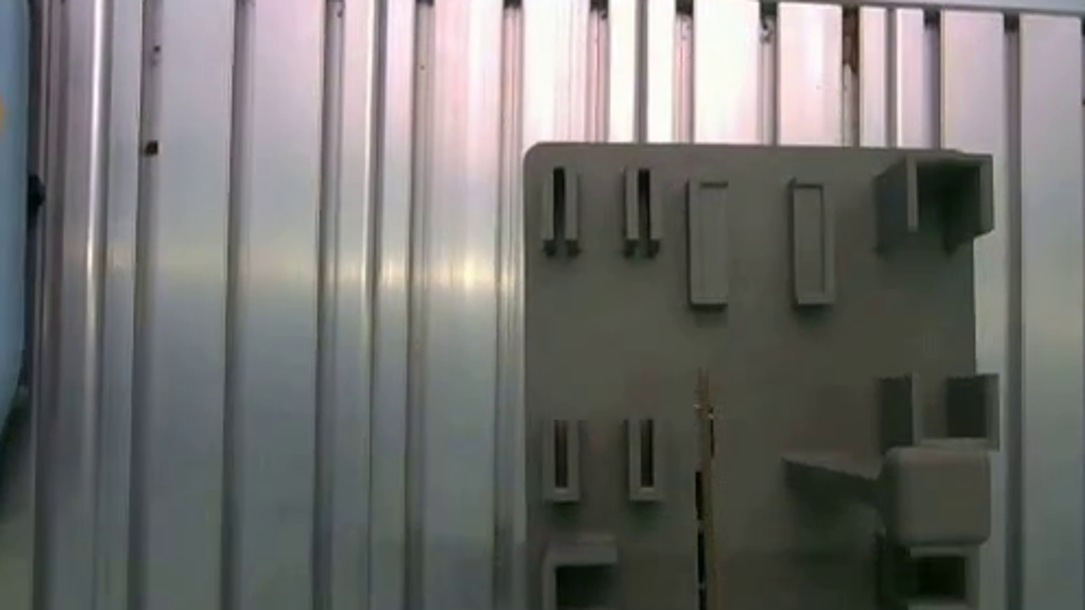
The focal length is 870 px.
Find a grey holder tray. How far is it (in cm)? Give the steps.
Pixel: (797, 274)
Edge pixels: (526, 385), (996, 385)
Apparent size = 996 - 526 = 470 px
Real size ≈ 20.1 cm
Depth = focal length × real size / apparent size = 870 × 20.1 / 470 = 37.2 cm
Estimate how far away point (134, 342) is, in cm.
37.8
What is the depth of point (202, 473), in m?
0.378
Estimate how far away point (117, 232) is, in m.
0.378
